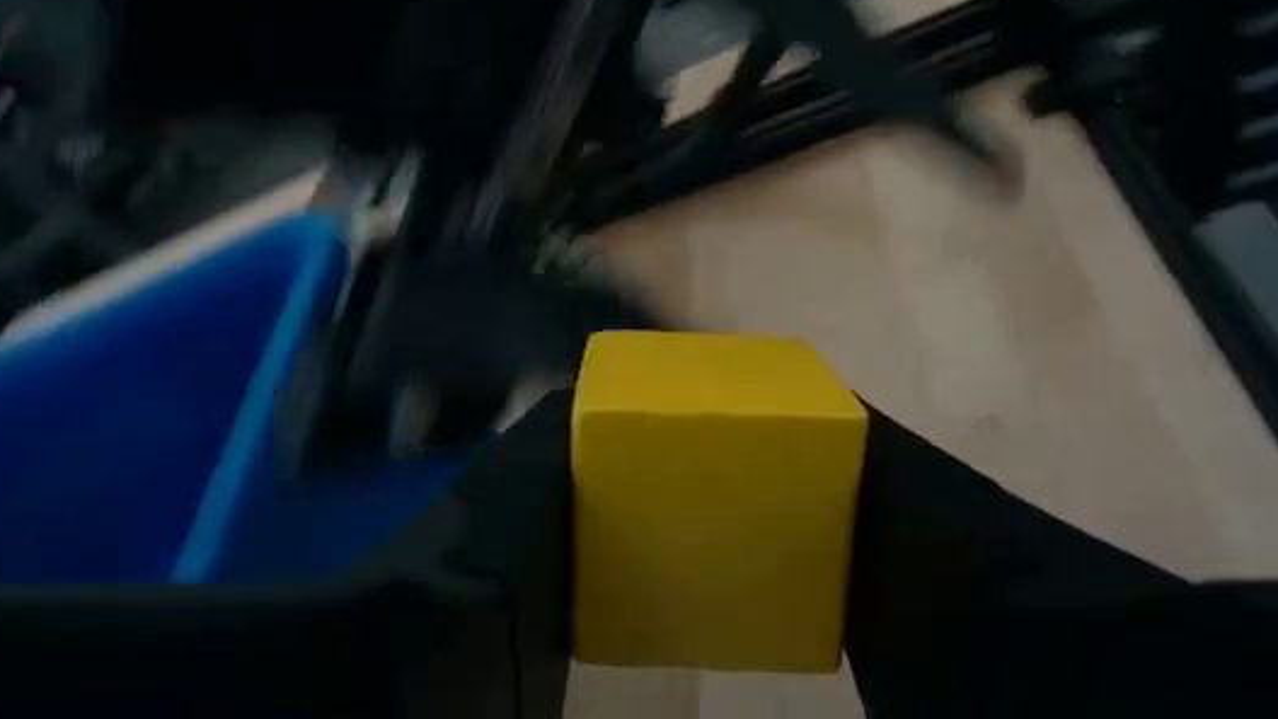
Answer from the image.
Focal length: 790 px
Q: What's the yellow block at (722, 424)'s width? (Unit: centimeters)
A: Around 2.9 cm.
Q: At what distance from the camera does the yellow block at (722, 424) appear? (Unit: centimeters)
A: Around 8.0 cm.
